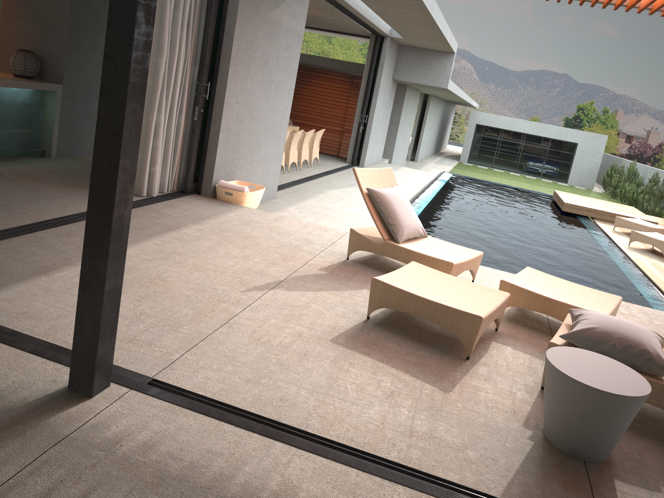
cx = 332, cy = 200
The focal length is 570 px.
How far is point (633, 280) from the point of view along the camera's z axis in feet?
25.8

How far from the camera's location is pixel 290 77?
8.21 meters

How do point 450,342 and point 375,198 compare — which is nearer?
point 450,342

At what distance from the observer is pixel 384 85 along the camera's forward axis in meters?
14.7

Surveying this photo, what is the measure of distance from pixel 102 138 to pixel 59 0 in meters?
5.59

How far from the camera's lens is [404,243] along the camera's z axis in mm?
5036

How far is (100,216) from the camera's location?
228 cm

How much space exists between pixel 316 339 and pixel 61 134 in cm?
522

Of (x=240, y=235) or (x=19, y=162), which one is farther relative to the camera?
(x=19, y=162)

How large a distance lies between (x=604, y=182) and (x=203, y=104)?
26.2 m

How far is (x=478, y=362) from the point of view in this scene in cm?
354

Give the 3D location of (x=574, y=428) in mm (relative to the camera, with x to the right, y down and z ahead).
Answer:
(1121, 1056, 2653)

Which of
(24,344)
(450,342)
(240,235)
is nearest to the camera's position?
(24,344)

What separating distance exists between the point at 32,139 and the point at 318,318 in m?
4.99

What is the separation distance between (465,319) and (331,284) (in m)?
1.24

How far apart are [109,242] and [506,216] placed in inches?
392

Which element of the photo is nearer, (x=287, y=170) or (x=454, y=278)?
(x=454, y=278)

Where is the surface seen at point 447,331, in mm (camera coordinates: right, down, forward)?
(795, 899, 3938)

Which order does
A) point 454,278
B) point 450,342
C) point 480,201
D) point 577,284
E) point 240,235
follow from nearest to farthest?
point 450,342 → point 454,278 → point 577,284 → point 240,235 → point 480,201

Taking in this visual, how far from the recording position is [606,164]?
107 feet

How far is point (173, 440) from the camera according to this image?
2.24 meters

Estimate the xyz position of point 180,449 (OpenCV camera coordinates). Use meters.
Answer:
(-0.58, 0.95, 2.20)

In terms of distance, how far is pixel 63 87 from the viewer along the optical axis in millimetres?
7001
